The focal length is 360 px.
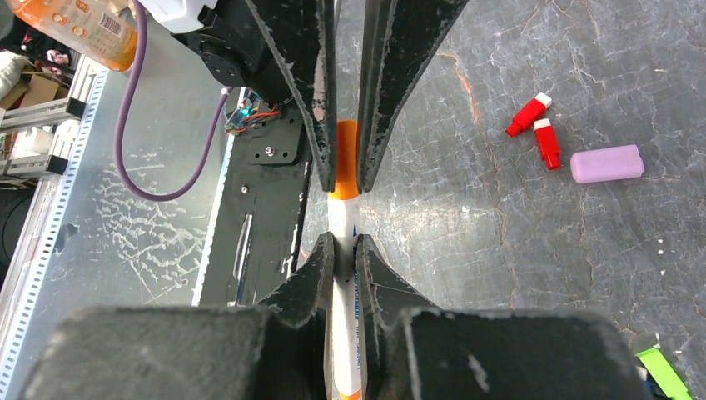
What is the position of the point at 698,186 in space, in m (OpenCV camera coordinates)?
(0.233, -0.010, 0.240)

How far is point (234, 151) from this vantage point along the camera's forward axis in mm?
440

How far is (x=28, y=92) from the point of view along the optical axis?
83.55 inches

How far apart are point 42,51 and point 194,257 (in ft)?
8.946

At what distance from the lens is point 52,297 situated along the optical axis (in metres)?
0.536

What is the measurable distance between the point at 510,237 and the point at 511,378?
27.6 centimetres

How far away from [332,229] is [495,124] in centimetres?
22.8

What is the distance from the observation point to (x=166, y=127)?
518 mm

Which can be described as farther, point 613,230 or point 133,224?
point 133,224

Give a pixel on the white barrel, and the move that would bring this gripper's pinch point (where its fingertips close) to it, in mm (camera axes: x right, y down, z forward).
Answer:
(344,212), offset (-1, -13, -10)

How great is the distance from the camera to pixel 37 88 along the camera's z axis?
83.79 inches

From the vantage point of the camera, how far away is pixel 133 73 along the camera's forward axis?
1.018 feet

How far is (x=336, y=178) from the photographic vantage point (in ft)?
0.447

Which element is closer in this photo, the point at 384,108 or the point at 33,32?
the point at 384,108

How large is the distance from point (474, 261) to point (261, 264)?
0.216 metres

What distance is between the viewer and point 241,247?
15.62 inches

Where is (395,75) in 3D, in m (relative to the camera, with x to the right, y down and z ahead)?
(0.011, -0.031, 0.088)
